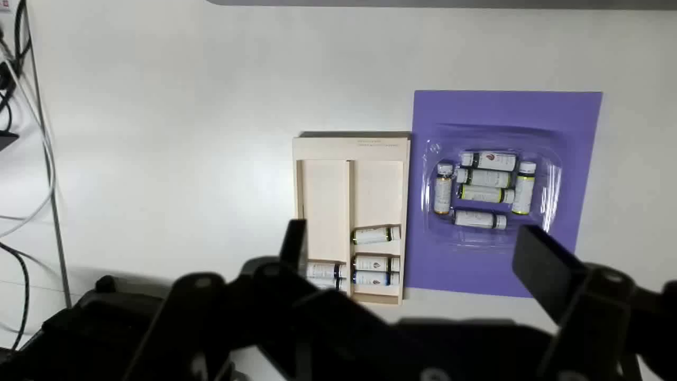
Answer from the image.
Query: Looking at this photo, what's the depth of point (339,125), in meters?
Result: 0.624 m
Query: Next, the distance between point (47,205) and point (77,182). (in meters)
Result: 0.093 m
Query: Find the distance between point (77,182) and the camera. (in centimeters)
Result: 74.2 cm
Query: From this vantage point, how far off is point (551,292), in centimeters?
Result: 13.3 cm
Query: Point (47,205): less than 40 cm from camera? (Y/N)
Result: N
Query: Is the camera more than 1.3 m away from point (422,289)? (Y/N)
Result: N
